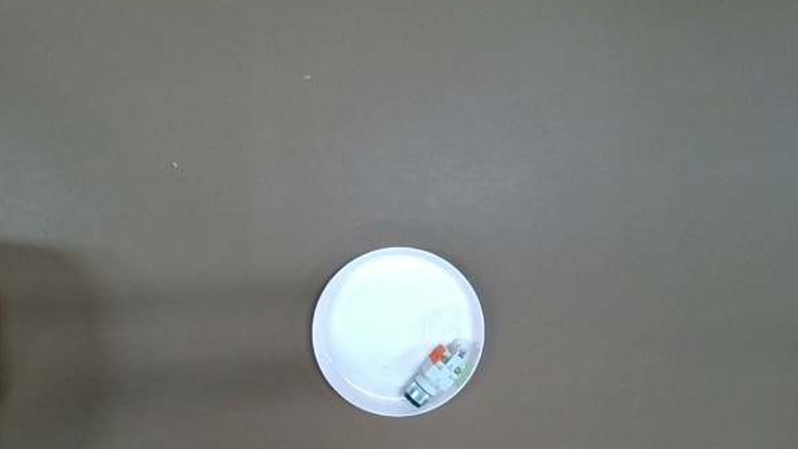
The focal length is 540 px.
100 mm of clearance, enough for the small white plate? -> No.
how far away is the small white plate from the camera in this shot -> 585 mm.
